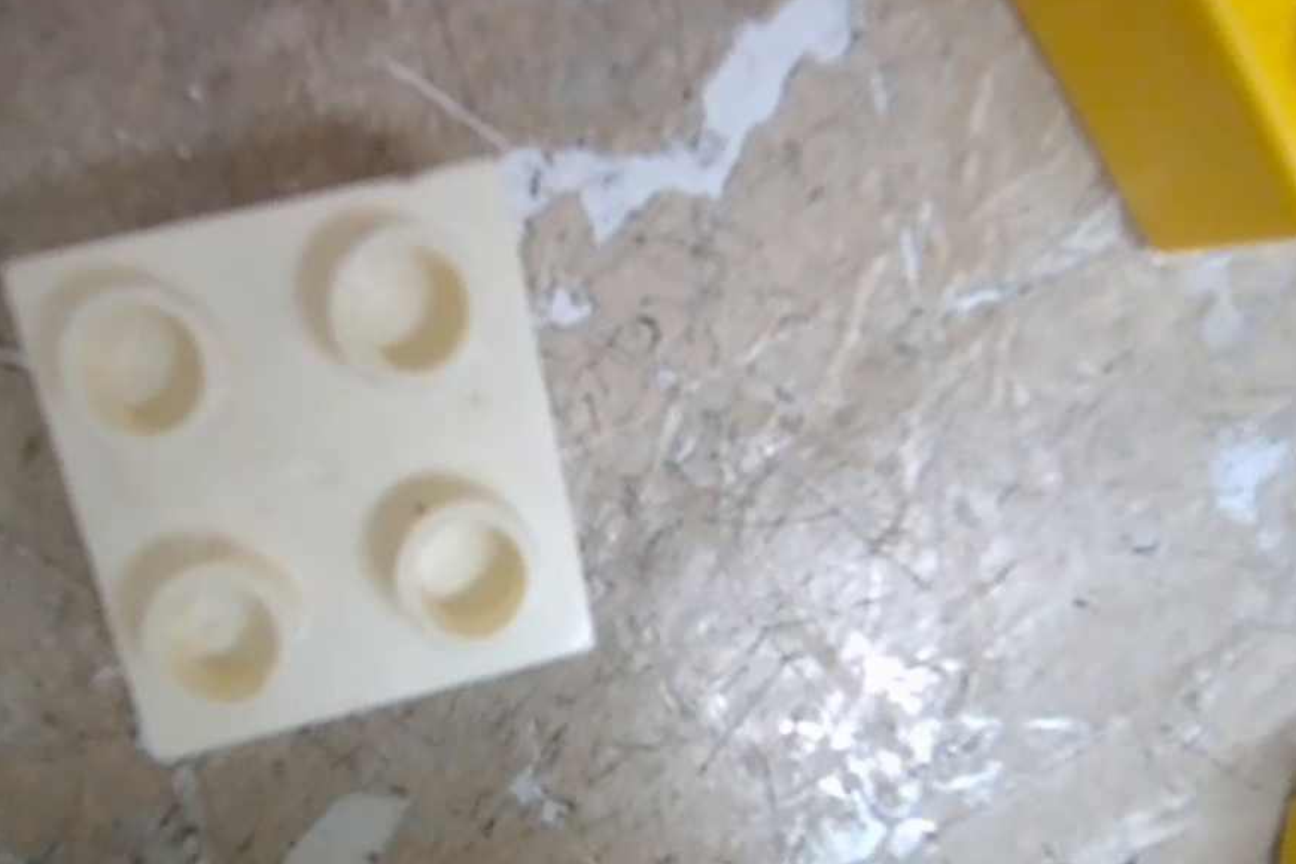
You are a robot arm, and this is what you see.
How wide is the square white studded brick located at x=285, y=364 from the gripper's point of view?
0.031 meters

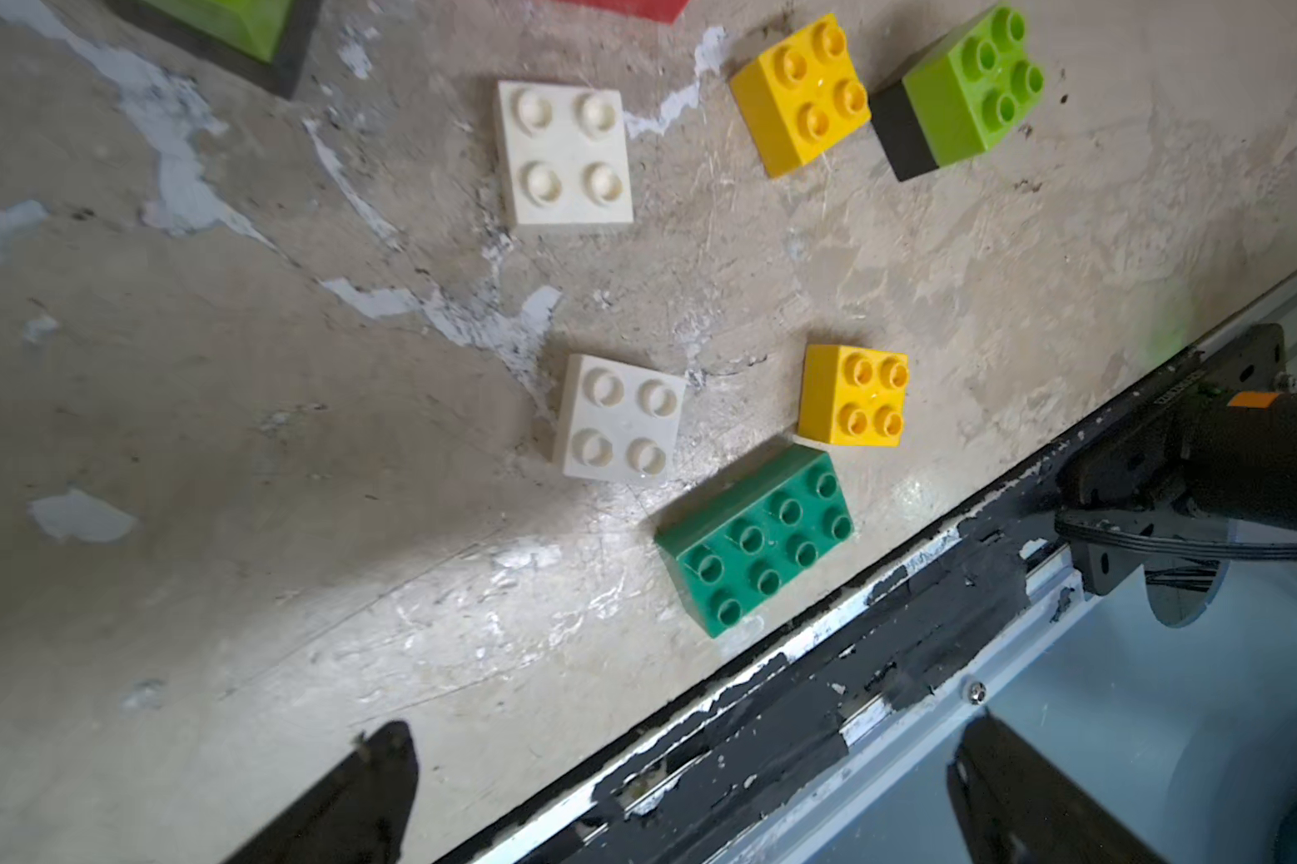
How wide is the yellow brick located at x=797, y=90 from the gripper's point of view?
0.037 meters

